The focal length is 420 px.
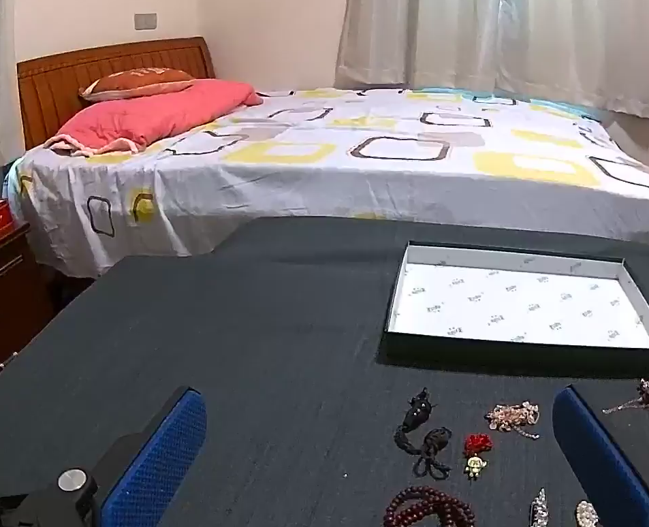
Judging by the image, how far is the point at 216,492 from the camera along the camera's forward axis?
289 millimetres

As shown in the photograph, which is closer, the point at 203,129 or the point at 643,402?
the point at 643,402

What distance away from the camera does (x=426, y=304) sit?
492 mm

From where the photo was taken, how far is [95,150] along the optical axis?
113.1cm

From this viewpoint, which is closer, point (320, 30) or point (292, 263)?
point (292, 263)

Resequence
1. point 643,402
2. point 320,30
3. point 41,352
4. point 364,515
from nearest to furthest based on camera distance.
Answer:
point 364,515
point 643,402
point 41,352
point 320,30

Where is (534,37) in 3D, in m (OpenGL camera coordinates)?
(0.950, 1.085, -1.587)

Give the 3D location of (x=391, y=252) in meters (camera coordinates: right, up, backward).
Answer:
(0.103, 0.018, -0.641)

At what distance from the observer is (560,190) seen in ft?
2.175

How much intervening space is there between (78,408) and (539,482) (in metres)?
0.440

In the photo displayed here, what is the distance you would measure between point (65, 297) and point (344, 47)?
1.715 m

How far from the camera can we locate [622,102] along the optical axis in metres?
1.580

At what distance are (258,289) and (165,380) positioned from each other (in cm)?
18.9

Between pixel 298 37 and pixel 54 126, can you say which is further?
pixel 298 37

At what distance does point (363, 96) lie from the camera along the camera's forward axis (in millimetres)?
1805

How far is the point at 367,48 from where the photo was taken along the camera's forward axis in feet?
6.212

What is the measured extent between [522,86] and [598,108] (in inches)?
16.14

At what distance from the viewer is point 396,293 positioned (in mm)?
482

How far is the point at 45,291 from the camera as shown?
1046 millimetres

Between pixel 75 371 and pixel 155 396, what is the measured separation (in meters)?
0.126

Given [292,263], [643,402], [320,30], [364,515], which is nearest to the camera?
[364,515]

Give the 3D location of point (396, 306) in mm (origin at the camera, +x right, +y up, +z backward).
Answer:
(83, -50, -479)

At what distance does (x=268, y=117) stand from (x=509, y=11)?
1.268 metres
